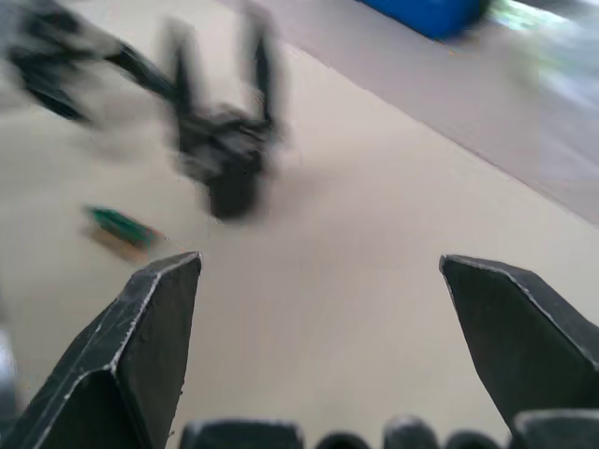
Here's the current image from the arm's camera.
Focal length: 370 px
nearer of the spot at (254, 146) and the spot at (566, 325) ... the spot at (566, 325)
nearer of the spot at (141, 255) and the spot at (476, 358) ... the spot at (476, 358)
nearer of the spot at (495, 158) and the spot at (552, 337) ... the spot at (552, 337)
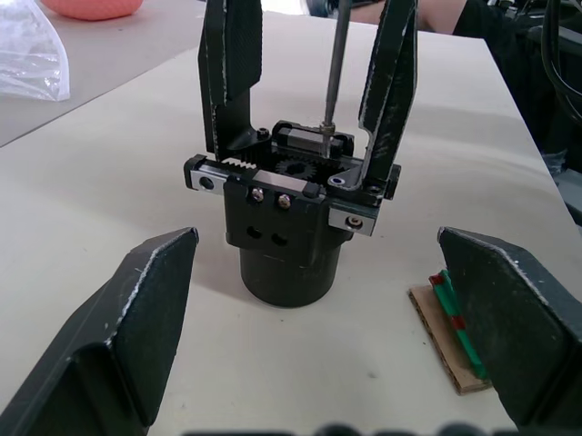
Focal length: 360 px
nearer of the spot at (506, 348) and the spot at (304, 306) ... the spot at (506, 348)
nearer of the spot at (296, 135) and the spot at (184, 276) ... the spot at (184, 276)
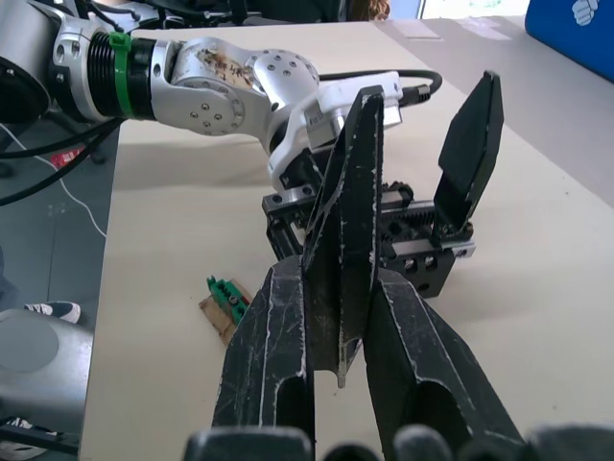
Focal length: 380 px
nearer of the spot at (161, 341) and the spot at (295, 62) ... the spot at (161, 341)
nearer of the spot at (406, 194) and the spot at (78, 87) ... the spot at (406, 194)
